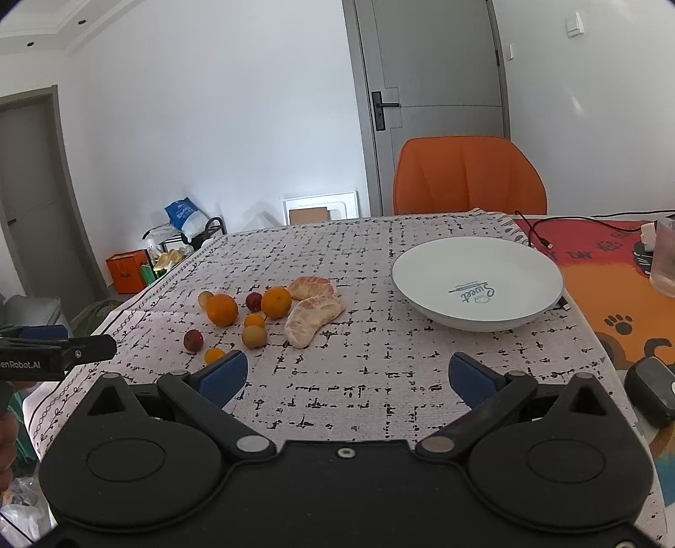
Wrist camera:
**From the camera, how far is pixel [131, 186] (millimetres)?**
1983 mm.

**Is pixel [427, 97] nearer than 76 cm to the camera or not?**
No.

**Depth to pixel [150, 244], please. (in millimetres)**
1954 mm.

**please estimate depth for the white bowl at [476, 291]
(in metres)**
0.363 m.

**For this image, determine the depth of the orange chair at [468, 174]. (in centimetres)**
87.2 cm.

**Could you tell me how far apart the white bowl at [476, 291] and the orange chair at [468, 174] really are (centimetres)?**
64.4 cm.

